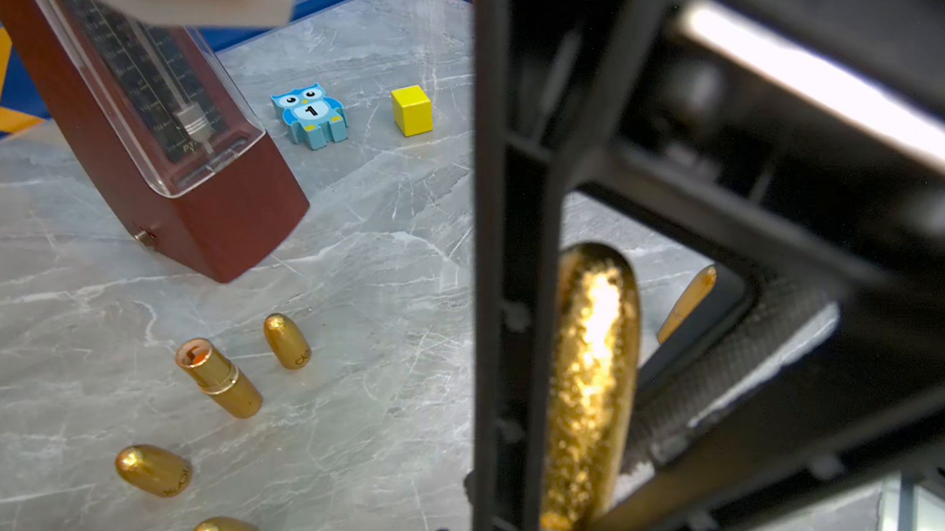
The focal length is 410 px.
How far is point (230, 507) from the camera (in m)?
0.220
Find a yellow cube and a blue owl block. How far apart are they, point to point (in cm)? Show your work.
Yellow cube: pixel (411, 103), depth ≈ 38.5 cm
Blue owl block: pixel (310, 112), depth ≈ 38.1 cm
Gap across the image ≈ 9.4 cm
Depth gap = 38.5 - 38.1 = 0.4 cm
Total distance = √(gap across the image² + depth gap²) = √(9.4² + 0.4²) = 9.4 cm
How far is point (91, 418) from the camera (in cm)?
23.7
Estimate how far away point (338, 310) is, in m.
0.291
